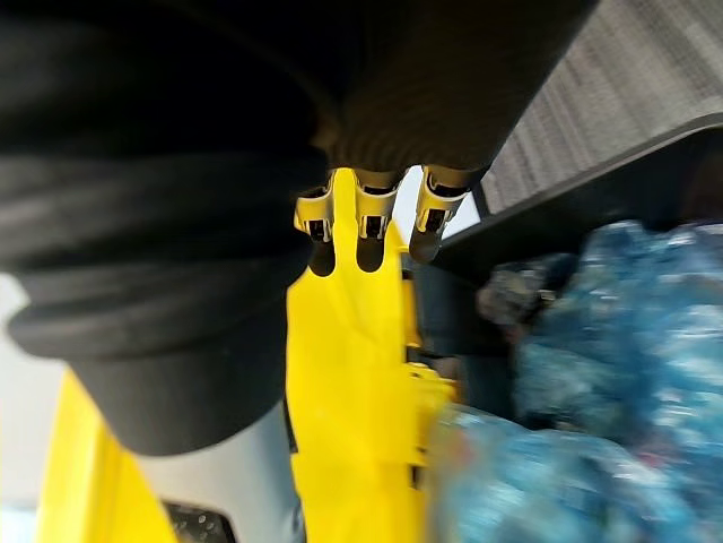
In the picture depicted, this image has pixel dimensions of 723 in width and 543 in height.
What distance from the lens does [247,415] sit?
0.07m

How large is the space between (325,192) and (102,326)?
0.332ft

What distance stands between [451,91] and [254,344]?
6.3 centimetres

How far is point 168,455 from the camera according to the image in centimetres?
6.2

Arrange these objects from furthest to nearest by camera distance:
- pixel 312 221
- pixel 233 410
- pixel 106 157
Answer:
1. pixel 312 221
2. pixel 233 410
3. pixel 106 157

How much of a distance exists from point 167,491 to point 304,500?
225mm

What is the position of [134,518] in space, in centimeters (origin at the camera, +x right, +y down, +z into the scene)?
(-11.7, 12.7, 18.4)

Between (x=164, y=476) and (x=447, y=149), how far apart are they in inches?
3.73

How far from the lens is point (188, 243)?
5.1 centimetres

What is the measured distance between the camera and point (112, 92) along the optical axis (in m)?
0.04

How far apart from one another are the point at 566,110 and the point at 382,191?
81.4cm

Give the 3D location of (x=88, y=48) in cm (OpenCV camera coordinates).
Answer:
(-2.8, -2.5, 3.6)

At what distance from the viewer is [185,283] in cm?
5.3

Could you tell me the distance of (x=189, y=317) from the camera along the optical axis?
54 millimetres

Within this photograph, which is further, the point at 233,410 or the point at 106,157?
the point at 233,410

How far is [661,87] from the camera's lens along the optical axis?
0.61m

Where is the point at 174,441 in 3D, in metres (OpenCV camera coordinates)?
(-0.031, 0.028, 0.061)

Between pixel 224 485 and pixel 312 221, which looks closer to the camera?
pixel 224 485

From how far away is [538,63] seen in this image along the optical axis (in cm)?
6.3

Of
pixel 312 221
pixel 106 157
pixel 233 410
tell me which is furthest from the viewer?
pixel 312 221

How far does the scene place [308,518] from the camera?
24.8 centimetres
